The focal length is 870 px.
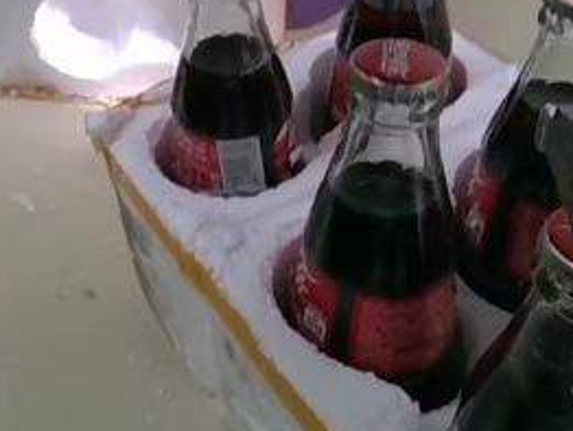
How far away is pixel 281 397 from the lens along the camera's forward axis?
0.881 ft

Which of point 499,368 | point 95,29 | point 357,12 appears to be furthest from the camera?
point 95,29

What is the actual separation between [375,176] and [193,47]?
0.10m

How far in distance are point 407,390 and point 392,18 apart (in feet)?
0.47

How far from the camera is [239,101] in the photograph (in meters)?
0.31

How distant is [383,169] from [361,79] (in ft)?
0.09

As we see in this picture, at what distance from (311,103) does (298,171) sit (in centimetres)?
3.5

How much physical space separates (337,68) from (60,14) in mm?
208

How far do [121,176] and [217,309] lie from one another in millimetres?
72

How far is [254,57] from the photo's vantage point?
312mm

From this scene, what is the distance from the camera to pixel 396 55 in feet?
0.80

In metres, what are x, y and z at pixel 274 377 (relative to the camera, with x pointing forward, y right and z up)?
(0.266, -0.005, -0.047)

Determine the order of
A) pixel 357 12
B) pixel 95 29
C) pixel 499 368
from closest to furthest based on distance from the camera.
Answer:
pixel 499 368, pixel 357 12, pixel 95 29

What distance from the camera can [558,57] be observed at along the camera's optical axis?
0.28 m

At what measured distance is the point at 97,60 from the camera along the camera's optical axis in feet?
1.67

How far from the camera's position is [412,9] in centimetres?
34.2

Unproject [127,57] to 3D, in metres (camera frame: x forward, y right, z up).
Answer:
(0.509, -0.095, 0.095)

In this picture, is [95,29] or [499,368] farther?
[95,29]

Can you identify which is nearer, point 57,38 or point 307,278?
point 307,278

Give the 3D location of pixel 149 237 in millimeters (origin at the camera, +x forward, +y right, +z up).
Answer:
(331, -52, -8)

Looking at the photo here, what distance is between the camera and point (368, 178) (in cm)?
25.3

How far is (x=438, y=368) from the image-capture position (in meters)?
0.28
